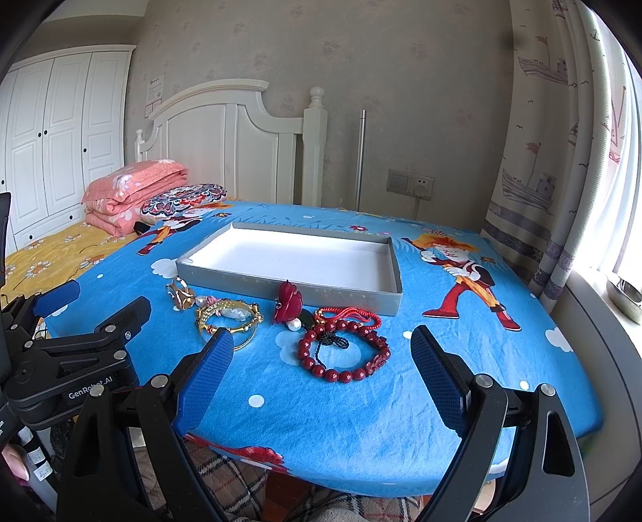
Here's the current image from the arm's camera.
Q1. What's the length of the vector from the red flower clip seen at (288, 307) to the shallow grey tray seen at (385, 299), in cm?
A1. 10.5

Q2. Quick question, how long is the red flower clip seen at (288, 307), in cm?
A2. 4.3

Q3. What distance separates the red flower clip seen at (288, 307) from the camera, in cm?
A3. 23.6

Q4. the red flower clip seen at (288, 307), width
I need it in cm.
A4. 2.7

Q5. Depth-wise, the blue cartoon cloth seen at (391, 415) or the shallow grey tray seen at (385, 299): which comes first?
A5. blue cartoon cloth

